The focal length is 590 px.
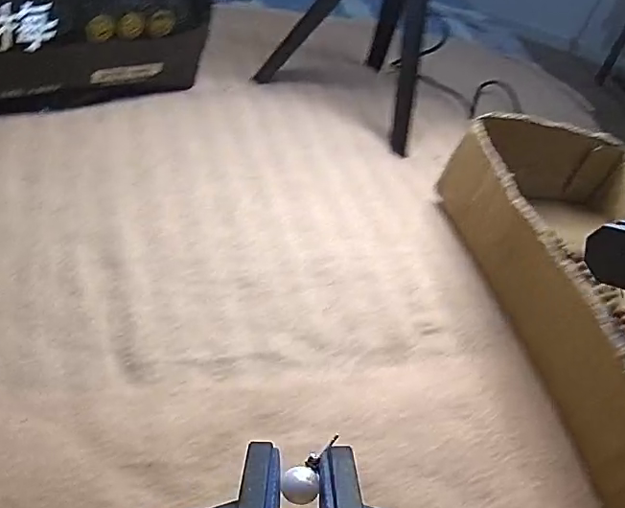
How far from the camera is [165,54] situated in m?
0.367

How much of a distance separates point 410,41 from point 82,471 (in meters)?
0.344

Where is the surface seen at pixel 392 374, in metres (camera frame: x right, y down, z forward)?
(0.038, 0.056, 0.271)

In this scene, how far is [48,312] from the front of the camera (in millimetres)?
239

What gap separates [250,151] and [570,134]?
0.225 m

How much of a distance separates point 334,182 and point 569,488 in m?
0.225

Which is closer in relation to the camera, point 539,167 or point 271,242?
point 271,242

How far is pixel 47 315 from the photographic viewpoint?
0.239 metres

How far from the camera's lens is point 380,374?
269 mm

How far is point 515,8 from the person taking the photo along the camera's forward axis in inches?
75.63

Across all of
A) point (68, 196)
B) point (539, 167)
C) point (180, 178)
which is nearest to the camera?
point (68, 196)

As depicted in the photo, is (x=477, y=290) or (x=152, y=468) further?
(x=477, y=290)

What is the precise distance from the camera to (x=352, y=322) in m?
0.288

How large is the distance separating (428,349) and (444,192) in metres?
0.123

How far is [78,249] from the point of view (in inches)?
10.64

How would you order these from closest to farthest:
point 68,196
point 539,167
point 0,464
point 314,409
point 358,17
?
point 0,464, point 314,409, point 68,196, point 539,167, point 358,17

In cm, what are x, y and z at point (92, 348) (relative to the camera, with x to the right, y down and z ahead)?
(-9.3, 3.9, 23.5)

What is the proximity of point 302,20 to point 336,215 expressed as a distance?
173 mm

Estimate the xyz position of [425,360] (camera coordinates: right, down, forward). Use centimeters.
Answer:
(5.5, 5.2, 28.2)

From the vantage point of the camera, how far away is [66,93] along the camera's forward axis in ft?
1.135

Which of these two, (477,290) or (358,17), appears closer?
(477,290)

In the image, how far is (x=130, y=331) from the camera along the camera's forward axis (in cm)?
24.7

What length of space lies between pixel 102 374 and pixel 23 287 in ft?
0.195
